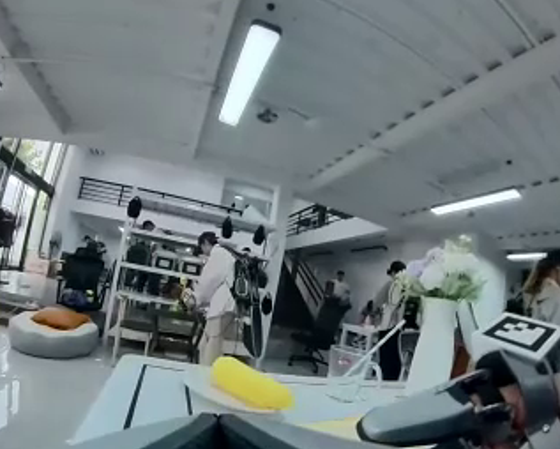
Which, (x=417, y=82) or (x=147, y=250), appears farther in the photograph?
(x=147, y=250)

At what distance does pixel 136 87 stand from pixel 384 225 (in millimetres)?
4395

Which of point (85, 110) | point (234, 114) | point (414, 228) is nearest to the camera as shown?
point (234, 114)

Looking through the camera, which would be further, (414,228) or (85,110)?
(414,228)

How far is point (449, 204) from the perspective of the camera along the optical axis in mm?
3733

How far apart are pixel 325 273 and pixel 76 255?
5066 millimetres

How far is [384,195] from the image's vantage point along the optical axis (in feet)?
14.726

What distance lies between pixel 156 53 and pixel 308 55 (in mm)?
1319

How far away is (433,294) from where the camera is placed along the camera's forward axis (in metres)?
0.585

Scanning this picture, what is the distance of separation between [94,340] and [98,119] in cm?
288.9

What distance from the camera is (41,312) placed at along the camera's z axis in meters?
1.923

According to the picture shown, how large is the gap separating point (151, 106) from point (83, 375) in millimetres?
3005

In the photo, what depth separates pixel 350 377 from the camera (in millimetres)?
463

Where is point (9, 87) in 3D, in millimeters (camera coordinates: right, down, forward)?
(-3074, -1919, 2162)

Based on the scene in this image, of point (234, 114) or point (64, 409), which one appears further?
point (234, 114)

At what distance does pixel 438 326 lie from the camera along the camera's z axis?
556 mm

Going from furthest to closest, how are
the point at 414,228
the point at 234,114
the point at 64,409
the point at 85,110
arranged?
1. the point at 414,228
2. the point at 85,110
3. the point at 234,114
4. the point at 64,409

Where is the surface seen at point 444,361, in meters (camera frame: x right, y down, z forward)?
(0.384, 0.283, 0.526)

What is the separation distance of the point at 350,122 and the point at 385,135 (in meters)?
0.414

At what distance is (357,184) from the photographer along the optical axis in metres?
4.291

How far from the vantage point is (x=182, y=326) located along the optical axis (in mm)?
2515

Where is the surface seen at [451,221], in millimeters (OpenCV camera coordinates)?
(3175, -153, 4814)

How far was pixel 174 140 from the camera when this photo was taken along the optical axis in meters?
3.631
